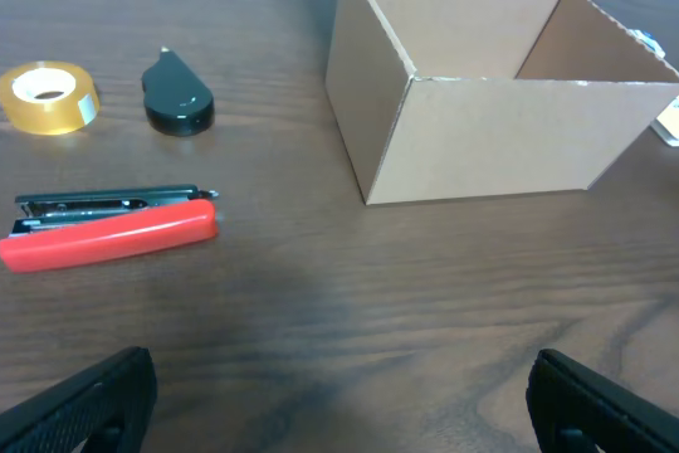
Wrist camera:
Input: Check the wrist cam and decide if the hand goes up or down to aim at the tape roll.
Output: up
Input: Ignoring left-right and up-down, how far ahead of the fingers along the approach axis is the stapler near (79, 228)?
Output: 11.4 cm
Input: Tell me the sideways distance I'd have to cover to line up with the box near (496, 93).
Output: right 8.3 cm
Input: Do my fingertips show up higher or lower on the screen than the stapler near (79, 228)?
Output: lower
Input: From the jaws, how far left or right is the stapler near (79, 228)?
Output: left 13.1 cm
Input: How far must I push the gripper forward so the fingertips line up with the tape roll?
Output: 20.9 cm
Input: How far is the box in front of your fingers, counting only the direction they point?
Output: 15.1 cm
